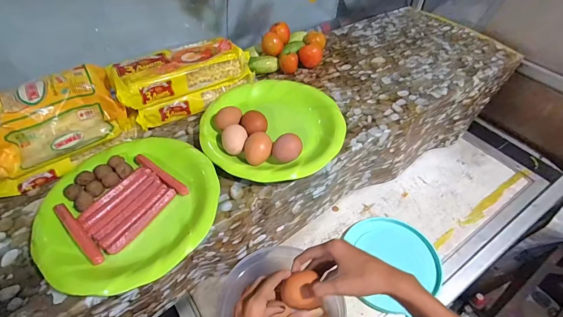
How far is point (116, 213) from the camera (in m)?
0.422
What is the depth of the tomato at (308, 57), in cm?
66.8
